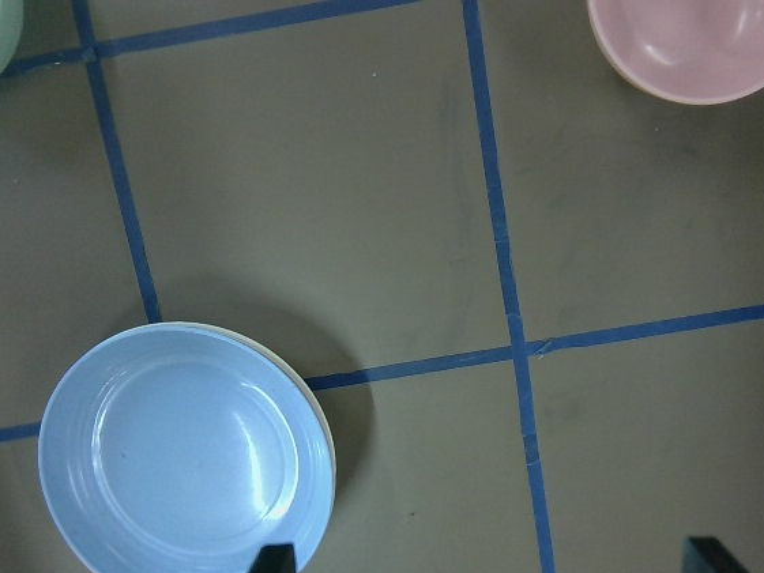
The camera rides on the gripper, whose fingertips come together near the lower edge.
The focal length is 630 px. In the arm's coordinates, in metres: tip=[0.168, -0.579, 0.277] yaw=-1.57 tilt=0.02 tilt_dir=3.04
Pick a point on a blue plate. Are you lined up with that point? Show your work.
Blue plate: pixel (185, 445)
Where the gripper would land: (457, 357)
Offset right in the picture ≈ -0.194 m
Offset up in the picture ≈ -0.060 m
Picture right, in the arm's axes = (cos(yaw), sin(yaw)) = (cos(-1.57), sin(-1.57)) = (0.001, -1.000)
Picture up, in the arm's axes = (-sin(yaw), cos(yaw)) = (1.000, 0.001)
Move = offset right · picture right + offset up · picture up = -0.194 · (0.001, -1.000) + (-0.060) · (1.000, 0.001) = (-0.060, 0.194) m
Target = tip + move = (0.168, -0.579) + (-0.060, 0.194) = (0.108, -0.385) m
Distance to move = √((-0.060)² + 0.194²) = 0.203 m
Lined up (within 0.02 m)? 0.203 ≥ 0.02, so no
